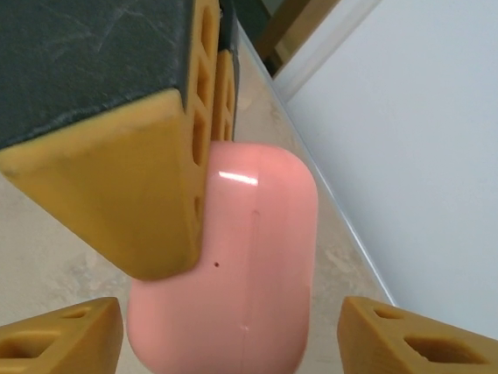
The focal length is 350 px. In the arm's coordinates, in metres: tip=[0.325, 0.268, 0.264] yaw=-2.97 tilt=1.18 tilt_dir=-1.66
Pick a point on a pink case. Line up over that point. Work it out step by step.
Pink case: pixel (223, 325)
Where the gripper would land: (230, 314)
Gap right in the image ≈ -0.009 m
Gap up in the image ≈ -0.007 m
Image right, in the arm's axes = (cos(yaw), sin(yaw)) = (cos(-2.97), sin(-2.97)) = (-0.985, -0.171)
Image up, in the arm's axes = (-sin(yaw), cos(yaw)) = (0.171, -0.985)
Move = gap right × image right + gap up × image up = -0.009 × (-0.985, -0.171) + (-0.007) × (0.171, -0.985) = (0.008, 0.008) m
Target = tip + move = (0.325, 0.268) + (0.008, 0.008) = (0.333, 0.276) m
Distance to move = √(0.008² + 0.008²) = 0.011 m
Lined up before the move (within 0.02 m)? 0.011 < 0.02, so yes
